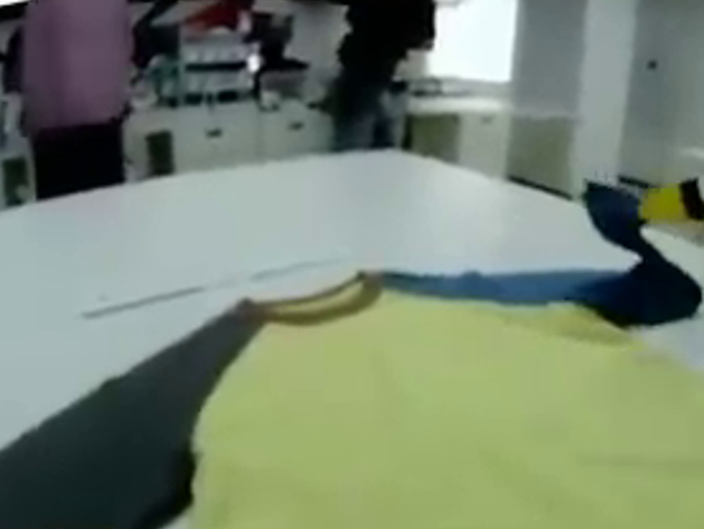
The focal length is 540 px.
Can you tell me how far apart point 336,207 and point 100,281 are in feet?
1.173

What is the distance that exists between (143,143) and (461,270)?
2.056m

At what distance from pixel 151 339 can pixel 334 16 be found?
5.716 m

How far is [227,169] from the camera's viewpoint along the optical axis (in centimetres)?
106.8

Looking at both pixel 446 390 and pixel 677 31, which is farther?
pixel 677 31

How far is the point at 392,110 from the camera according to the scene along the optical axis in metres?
2.511

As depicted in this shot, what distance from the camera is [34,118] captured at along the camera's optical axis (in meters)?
1.602

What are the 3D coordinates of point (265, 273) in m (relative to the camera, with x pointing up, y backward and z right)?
(-0.008, -0.543, -0.088)

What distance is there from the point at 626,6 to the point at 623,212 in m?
4.641

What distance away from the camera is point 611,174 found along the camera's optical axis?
4.345 meters

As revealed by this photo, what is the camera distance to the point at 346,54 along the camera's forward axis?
94.71 inches

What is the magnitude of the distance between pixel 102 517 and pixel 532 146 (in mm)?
4295

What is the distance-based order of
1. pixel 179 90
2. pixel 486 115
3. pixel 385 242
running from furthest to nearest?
pixel 179 90 → pixel 486 115 → pixel 385 242

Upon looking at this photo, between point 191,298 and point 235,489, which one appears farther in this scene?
point 191,298

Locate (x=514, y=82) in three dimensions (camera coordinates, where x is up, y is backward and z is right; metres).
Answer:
(1.674, -4.544, 1.401)

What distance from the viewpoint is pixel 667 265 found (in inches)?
17.66

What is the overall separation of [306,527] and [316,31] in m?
5.880

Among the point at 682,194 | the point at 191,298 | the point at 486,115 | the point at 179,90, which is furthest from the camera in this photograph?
the point at 179,90

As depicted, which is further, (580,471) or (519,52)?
(519,52)

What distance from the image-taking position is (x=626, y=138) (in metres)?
4.663

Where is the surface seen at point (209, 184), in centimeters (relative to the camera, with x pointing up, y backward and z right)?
(14.5, -94.4, -25.9)

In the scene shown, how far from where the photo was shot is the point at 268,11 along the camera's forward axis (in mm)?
5349

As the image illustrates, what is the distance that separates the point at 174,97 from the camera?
5239 millimetres
